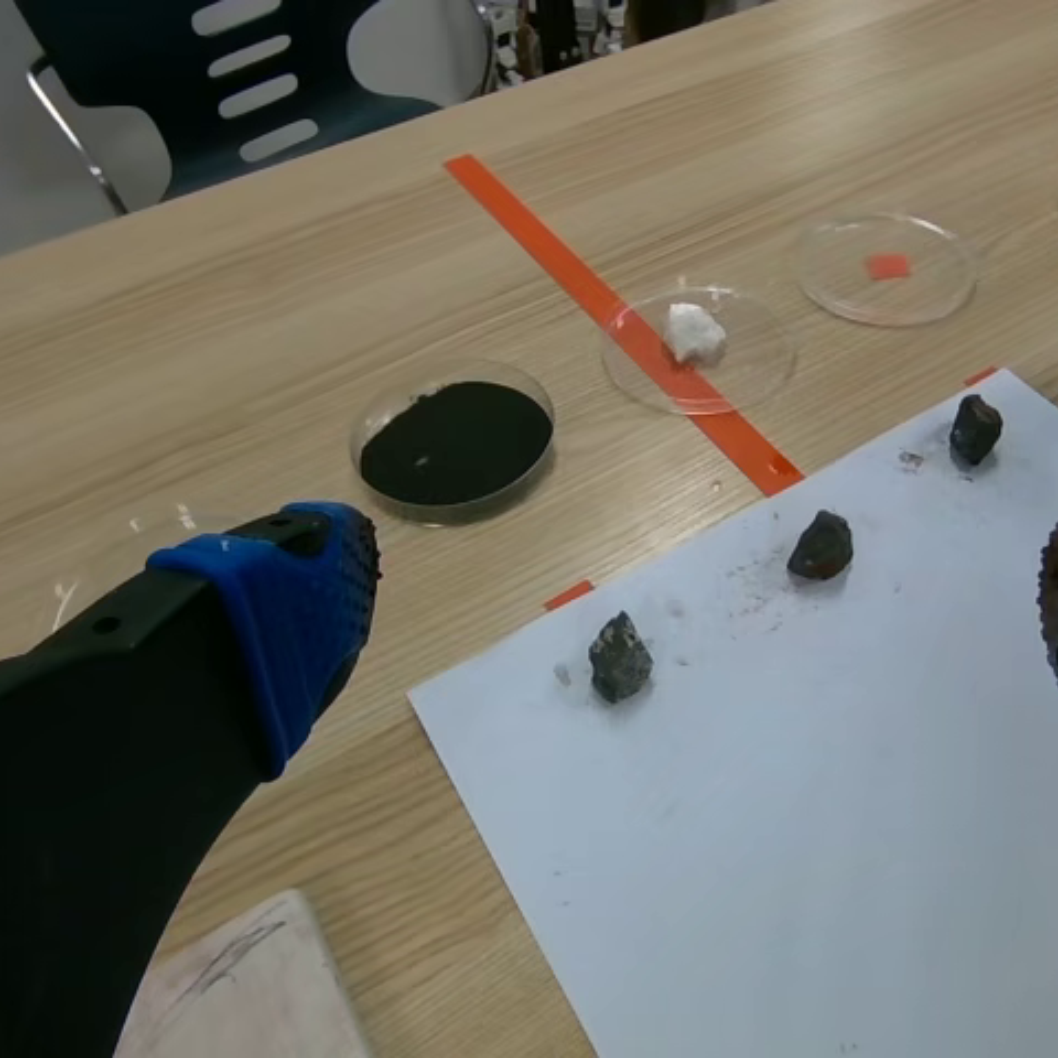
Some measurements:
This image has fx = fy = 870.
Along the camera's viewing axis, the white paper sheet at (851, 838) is 27.2cm out.
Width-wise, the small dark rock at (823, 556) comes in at 2.1cm.
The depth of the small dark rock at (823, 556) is 32.2cm.
